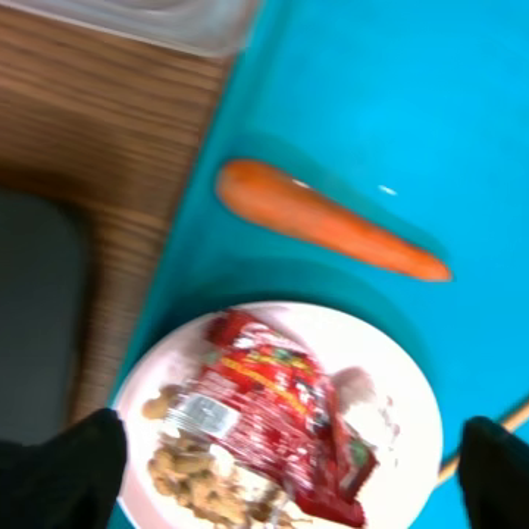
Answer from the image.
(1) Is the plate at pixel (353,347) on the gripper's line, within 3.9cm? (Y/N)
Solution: N
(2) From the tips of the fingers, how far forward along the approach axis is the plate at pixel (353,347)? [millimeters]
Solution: 141mm
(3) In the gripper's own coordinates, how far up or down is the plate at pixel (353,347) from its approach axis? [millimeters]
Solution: 81mm down
